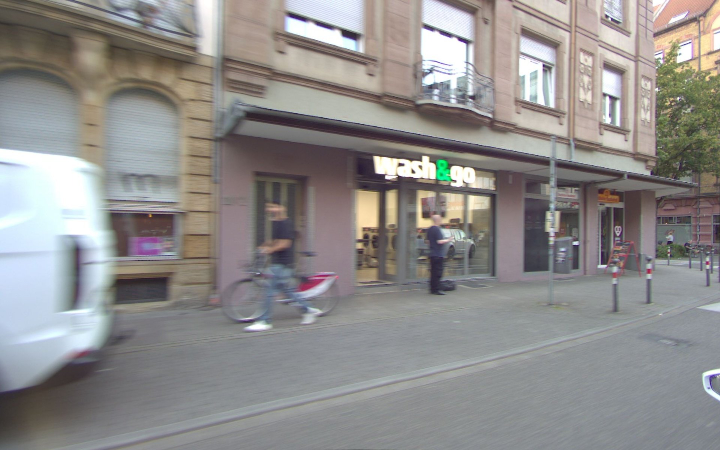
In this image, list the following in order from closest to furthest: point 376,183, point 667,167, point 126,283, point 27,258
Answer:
point 27,258
point 126,283
point 376,183
point 667,167

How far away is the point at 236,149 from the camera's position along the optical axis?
6671 millimetres

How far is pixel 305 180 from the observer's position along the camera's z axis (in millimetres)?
7575

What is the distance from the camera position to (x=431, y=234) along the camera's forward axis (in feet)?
26.5

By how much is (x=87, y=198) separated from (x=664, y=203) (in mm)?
40660

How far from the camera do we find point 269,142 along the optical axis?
698cm

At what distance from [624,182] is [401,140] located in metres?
10.2

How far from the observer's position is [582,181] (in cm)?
1209

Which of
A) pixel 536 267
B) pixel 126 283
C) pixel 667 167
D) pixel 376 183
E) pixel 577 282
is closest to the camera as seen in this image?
pixel 126 283

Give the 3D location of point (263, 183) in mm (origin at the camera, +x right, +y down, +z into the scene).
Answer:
(-1960, -831, 7306)

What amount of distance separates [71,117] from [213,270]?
10.4 ft

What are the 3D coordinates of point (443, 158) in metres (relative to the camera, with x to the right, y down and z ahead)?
(1.85, -1.52, 8.47)

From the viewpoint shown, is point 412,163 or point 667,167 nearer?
point 412,163

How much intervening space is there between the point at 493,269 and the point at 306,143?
6003 mm

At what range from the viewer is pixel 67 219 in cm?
263

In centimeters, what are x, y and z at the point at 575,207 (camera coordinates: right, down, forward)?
(686, -63, 1190)

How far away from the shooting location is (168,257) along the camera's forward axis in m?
6.26

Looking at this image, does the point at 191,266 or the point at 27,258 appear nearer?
the point at 27,258

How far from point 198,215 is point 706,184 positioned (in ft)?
126

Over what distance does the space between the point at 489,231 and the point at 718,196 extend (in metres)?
30.8

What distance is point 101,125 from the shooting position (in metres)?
6.00

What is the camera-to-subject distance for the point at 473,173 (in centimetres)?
1076

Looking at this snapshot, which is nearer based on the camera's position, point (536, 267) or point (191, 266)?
point (191, 266)
